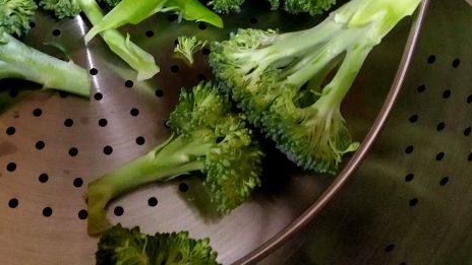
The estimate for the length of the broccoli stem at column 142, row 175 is 5.9 cm.
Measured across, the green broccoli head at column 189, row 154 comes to 4.7 cm.
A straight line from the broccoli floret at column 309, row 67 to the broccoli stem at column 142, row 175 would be 8.7 cm long.
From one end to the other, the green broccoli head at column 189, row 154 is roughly 7.5 cm.
